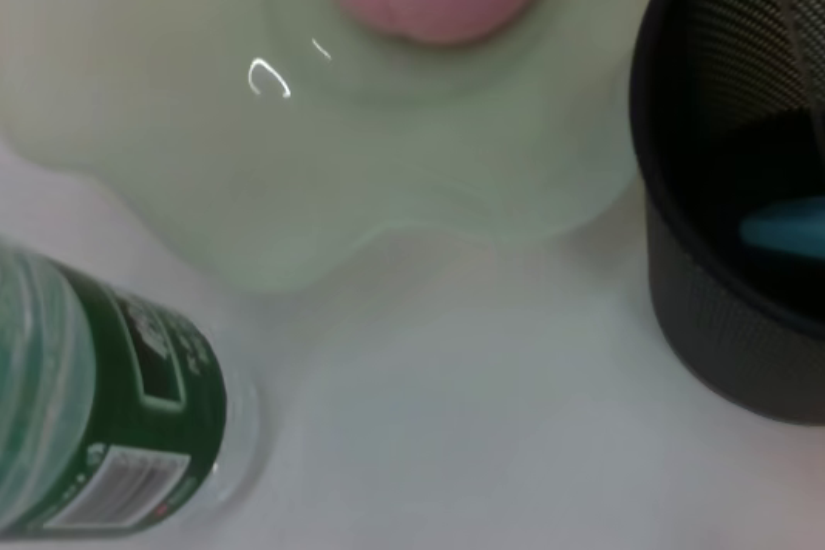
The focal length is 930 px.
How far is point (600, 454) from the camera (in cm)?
23.8
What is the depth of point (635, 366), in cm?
24.1
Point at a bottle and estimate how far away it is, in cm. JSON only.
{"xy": [125, 416], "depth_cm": 18.6}
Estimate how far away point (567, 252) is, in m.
0.25
